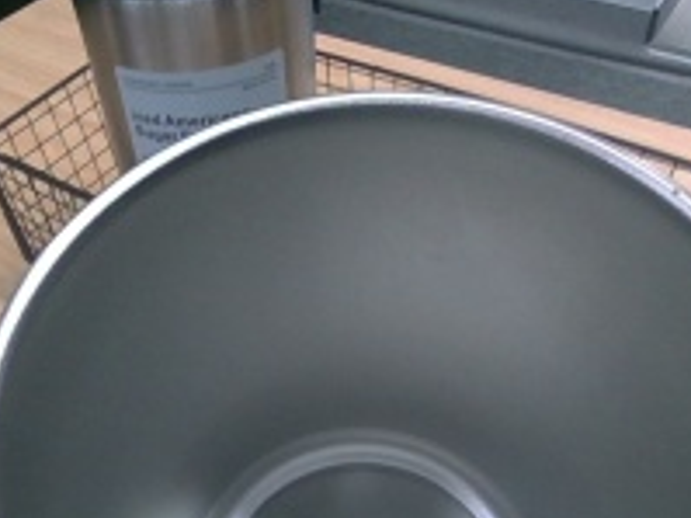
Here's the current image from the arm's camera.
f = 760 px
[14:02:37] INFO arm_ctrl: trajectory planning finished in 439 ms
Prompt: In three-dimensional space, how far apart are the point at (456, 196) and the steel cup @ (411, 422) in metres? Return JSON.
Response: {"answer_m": 0.035}

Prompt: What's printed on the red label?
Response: The label is whitish, not red.

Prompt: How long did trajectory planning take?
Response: Trajectory planning took 439 ms.

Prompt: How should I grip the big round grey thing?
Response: Pinch it firmly by its rim and keep it level as you lift.

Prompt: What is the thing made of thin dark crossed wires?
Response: It looks like a wire mesh basket.

